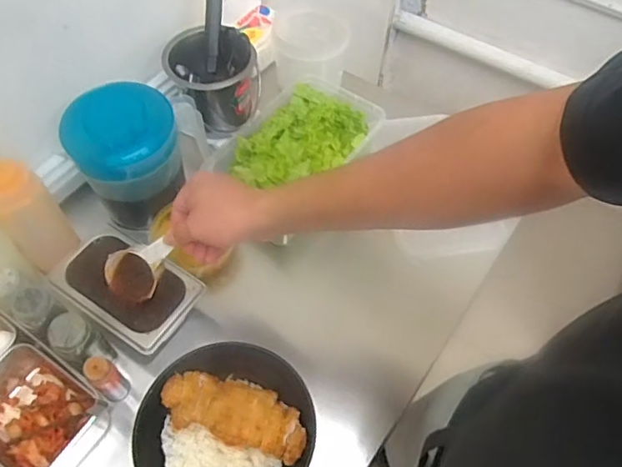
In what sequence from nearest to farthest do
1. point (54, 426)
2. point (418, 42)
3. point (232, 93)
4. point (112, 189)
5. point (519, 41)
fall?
point (54, 426) → point (112, 189) → point (232, 93) → point (519, 41) → point (418, 42)

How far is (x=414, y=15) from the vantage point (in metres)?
1.55

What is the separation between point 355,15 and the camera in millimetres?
1701

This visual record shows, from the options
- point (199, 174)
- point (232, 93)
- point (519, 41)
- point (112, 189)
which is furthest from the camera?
point (519, 41)

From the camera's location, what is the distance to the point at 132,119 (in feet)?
2.10

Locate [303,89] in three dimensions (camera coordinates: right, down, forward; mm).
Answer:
(-10, -210, 785)

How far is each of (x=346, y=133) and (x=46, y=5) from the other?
421mm

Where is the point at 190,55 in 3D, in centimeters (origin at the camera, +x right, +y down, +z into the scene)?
(-17.6, -26.0, 78.8)

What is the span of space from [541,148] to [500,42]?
124.3 centimetres

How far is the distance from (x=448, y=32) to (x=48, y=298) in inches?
52.07

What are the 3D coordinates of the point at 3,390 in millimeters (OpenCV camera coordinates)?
(-348, 178, 610)

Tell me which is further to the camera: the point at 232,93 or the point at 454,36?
the point at 454,36

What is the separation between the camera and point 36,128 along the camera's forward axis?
73.0cm

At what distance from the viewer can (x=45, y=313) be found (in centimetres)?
58.9

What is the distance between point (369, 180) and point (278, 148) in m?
0.31

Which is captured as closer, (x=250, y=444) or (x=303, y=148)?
(x=250, y=444)

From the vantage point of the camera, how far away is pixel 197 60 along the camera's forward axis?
2.604 ft

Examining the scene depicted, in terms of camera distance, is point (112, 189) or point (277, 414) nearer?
point (277, 414)

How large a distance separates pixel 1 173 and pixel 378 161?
0.42 m

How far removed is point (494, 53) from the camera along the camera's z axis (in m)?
1.50

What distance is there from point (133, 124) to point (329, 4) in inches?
47.02

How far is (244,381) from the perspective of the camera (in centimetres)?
60.2

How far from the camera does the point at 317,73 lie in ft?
2.62
